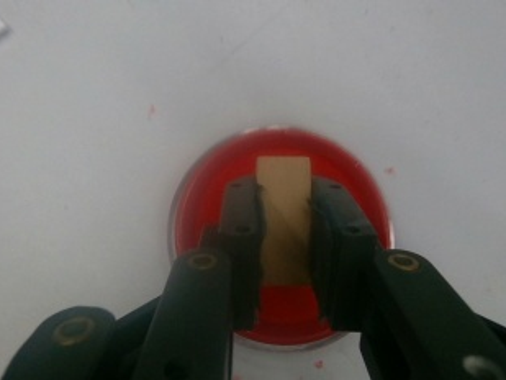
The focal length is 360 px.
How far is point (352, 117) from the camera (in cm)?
15.2
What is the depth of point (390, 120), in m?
0.153
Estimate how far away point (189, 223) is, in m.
0.120
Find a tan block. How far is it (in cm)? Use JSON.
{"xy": [284, 215], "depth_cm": 9.9}
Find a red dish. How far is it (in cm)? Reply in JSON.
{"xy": [284, 316], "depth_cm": 11.5}
